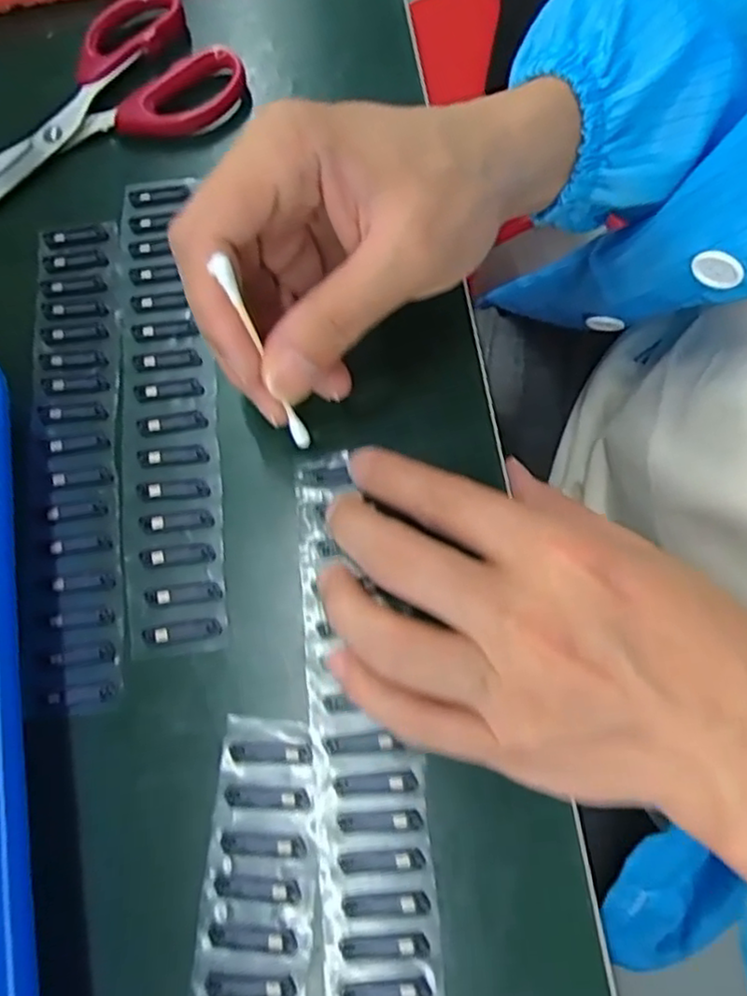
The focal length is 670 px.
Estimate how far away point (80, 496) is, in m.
0.256
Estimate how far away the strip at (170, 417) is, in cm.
26.1
